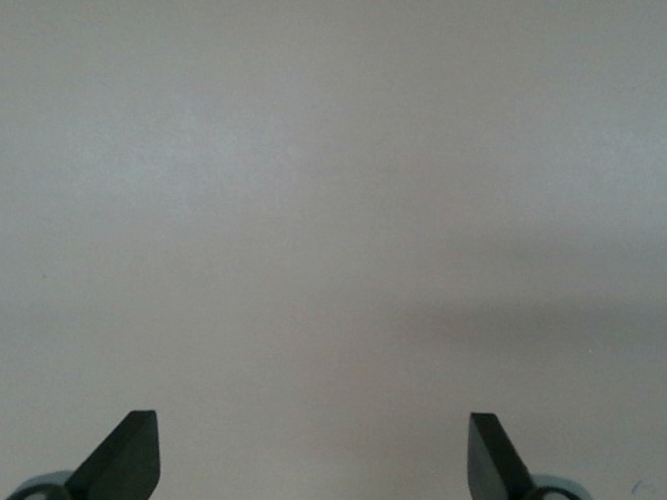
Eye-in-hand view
distance from camera to point 474,116?
A) 14.7 centimetres
B) 7.4 centimetres
C) 58.6 centimetres
D) 29.4 centimetres
C

Range to point 98,190?
A) 170.1 centimetres
B) 37.1 centimetres
C) 102.4 centimetres
D) 61.6 centimetres
D

Need depth of point 59,344 from the camera.
A) 63.7 centimetres
B) 33.7 centimetres
C) 120.4 centimetres
A

How far into the scene is point 199,48, counting from the camera?
A) 59.4 centimetres
B) 30.4 centimetres
A

